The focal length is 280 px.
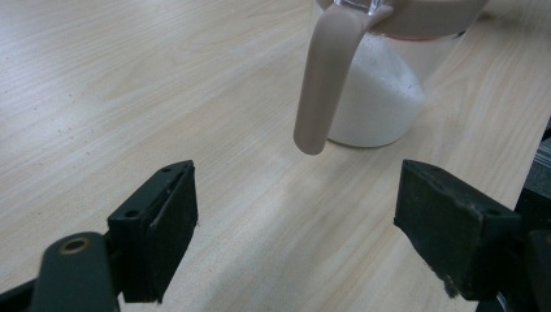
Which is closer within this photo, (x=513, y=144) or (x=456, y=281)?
(x=456, y=281)

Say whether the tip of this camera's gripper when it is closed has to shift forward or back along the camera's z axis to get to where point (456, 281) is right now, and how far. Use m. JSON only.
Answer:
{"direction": "back", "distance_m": 0.042}

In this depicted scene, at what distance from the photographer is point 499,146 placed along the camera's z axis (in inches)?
7.47

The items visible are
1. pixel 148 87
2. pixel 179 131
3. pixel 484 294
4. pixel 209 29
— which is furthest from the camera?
pixel 209 29

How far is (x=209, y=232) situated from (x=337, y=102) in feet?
0.293

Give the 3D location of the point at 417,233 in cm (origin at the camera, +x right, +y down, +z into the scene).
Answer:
(4.4, 2.4, 8.7)

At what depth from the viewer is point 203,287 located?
12.7 cm

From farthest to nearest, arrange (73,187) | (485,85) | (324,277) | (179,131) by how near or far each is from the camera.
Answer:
1. (485,85)
2. (179,131)
3. (73,187)
4. (324,277)

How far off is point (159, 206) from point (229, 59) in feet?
0.632

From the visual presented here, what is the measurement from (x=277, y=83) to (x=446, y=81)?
141 mm

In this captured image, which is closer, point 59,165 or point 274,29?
point 59,165

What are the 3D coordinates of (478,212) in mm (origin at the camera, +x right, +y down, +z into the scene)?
(47, 13, 65)

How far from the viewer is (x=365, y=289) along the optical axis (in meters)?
0.130

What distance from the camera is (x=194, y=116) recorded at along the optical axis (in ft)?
0.636

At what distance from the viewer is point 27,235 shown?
13.8cm

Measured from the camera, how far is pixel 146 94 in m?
0.206

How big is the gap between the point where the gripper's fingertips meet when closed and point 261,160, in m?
0.063

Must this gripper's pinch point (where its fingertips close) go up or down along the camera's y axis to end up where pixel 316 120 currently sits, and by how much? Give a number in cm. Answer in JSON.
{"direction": "up", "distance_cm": 2.4}

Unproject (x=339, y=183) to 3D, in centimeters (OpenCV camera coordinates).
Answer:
(3.8, 1.6, 16.5)

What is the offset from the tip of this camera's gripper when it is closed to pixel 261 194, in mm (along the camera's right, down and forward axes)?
(-17, 14, 45)

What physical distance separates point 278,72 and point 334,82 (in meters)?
0.123

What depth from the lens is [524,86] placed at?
23.4cm

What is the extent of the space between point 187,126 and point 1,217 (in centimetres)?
10.5

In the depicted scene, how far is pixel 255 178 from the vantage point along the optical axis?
6.50 inches

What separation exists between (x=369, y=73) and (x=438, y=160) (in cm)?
8.2

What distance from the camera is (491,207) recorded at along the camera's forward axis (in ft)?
0.217

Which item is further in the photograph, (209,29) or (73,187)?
(209,29)
